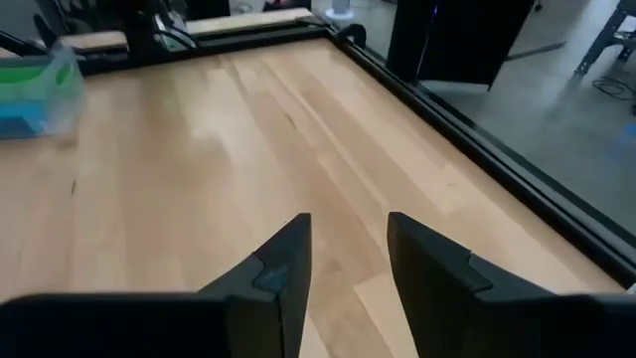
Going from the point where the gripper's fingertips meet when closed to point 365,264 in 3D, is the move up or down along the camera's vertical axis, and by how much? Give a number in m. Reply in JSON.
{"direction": "down", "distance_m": 0.067}

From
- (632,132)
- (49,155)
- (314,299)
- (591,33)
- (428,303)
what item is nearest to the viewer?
(428,303)

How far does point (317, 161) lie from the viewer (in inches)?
17.07

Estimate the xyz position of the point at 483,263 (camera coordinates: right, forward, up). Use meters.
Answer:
(0.036, 0.069, -0.018)

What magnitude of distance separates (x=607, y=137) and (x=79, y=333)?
271.3cm

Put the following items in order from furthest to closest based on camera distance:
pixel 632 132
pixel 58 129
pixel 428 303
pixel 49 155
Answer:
pixel 632 132 → pixel 58 129 → pixel 49 155 → pixel 428 303

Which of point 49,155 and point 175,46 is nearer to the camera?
point 49,155

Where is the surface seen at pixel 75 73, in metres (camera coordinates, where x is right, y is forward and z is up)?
(-0.387, 0.513, 0.170)

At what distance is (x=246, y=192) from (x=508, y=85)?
105.14 inches

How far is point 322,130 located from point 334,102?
0.263 ft

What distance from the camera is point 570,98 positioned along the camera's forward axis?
2.337 metres

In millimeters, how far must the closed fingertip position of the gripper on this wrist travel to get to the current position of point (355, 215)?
266

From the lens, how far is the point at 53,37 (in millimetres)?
681

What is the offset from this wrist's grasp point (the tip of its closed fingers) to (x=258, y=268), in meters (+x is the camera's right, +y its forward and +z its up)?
(-0.023, -0.040, -0.001)

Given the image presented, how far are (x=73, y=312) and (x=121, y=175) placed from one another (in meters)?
0.424

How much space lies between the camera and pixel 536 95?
2.350m

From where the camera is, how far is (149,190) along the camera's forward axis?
38.5 cm

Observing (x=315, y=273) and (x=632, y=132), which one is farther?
(x=632, y=132)

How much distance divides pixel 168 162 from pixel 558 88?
2.963 m

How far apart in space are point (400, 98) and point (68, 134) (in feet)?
1.663

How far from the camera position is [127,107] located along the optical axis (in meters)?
0.504

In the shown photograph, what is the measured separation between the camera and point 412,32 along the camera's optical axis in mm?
2069

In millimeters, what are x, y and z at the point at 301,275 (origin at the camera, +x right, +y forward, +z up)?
(-4, 85, -25)

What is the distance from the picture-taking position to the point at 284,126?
48.5 cm

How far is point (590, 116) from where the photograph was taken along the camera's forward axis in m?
2.167

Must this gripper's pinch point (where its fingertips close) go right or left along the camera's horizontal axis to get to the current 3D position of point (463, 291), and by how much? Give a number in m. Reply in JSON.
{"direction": "right", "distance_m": 0.017}

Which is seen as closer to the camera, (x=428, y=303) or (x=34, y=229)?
(x=428, y=303)
